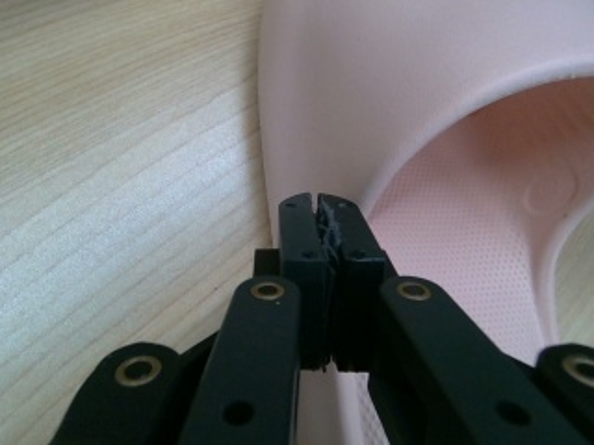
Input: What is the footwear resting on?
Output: a light wood-grain surface
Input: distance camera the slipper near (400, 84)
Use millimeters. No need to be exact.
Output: Maybe 94 mm.
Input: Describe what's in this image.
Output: A black gripper with closed jaws is over a pale pink slip-on shoe lying on a light wood-grain surface.
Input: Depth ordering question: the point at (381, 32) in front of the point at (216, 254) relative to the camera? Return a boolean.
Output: True
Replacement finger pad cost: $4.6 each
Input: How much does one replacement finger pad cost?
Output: $4.6
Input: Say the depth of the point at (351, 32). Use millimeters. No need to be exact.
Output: Roughly 105 mm from the viewpoint.
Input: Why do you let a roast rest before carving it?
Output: Resting lets the meat hold on to more of its juices when it's cut.
